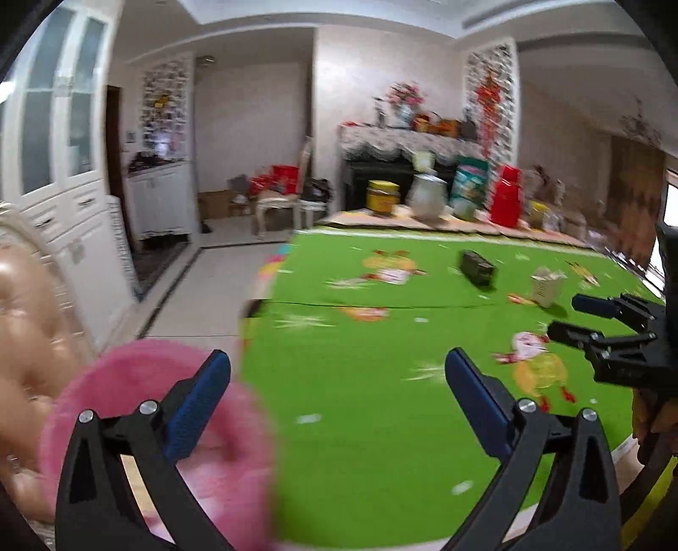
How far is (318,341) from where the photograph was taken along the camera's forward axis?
31.2cm

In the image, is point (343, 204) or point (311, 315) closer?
point (311, 315)

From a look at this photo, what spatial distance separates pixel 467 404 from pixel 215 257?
8.703ft

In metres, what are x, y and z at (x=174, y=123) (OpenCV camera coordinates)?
(-1.980, -1.882, 2.281)

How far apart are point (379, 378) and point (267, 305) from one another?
0.648ft

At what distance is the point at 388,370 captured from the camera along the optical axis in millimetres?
272

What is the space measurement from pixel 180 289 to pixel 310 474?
6.963 ft

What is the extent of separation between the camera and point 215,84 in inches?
109.93

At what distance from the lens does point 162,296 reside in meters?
1.757

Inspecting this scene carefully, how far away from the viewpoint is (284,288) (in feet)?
1.366

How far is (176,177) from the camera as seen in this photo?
2.393m

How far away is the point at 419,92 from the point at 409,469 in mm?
2961

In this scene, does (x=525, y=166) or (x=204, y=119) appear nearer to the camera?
(x=525, y=166)

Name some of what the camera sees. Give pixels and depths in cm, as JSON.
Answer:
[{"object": "pink-lined trash bin", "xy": [243, 452], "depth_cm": 14.0}, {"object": "yellow-lidded jar", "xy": [382, 195], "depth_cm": 79.9}, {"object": "red container", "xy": [507, 199], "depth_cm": 80.2}, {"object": "white kettle-like pot", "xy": [428, 199], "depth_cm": 75.5}]

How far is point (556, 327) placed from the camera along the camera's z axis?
0.156m

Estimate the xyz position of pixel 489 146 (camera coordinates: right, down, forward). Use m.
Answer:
(1.619, -1.418, 2.198)

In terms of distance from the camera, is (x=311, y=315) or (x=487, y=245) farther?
(x=487, y=245)

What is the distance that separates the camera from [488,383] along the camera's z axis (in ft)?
0.264
